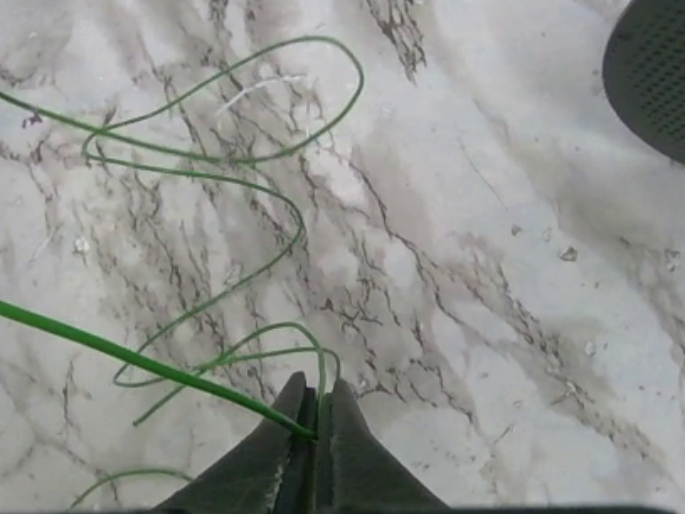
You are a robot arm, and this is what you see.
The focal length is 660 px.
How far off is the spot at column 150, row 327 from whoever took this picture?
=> About 287 mm
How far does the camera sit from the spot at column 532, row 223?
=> About 289 mm
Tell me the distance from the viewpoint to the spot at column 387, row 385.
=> About 281 mm
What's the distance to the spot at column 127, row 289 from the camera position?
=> About 289 mm
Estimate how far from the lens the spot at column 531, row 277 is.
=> About 286 mm
